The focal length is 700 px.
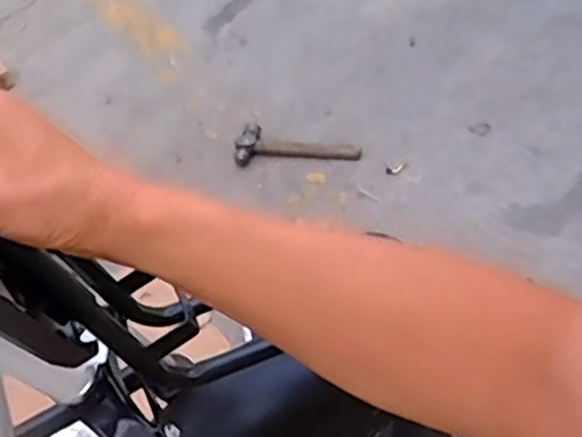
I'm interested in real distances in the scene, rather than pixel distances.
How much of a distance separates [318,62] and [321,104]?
0.314ft

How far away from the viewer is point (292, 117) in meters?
1.47

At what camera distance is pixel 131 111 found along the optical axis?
1.52 metres

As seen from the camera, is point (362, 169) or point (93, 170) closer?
point (93, 170)

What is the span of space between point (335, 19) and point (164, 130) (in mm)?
467

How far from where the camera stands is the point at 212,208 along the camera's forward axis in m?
0.35

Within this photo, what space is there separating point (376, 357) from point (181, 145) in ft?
3.72

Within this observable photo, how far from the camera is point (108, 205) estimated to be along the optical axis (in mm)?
335

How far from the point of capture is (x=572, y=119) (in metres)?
1.36

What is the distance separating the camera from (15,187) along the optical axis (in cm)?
32.0

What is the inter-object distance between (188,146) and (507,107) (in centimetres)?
64.5

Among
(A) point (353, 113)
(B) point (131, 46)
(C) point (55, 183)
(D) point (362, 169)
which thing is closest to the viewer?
(C) point (55, 183)

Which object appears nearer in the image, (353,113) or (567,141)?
(567,141)

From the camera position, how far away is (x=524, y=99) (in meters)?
1.39

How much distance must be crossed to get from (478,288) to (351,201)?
0.94 m

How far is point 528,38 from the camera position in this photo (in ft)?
5.12

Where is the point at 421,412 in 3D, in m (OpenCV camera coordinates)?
(0.064, 0.095, 0.358)

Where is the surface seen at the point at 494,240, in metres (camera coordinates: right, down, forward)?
(0.329, 0.033, 1.142)

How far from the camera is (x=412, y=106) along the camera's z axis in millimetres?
1444

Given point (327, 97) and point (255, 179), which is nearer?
point (255, 179)

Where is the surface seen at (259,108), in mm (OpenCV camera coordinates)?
(-68, -236, 1475)

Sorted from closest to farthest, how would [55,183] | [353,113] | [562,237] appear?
1. [55,183]
2. [562,237]
3. [353,113]

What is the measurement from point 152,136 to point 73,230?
1.17 metres
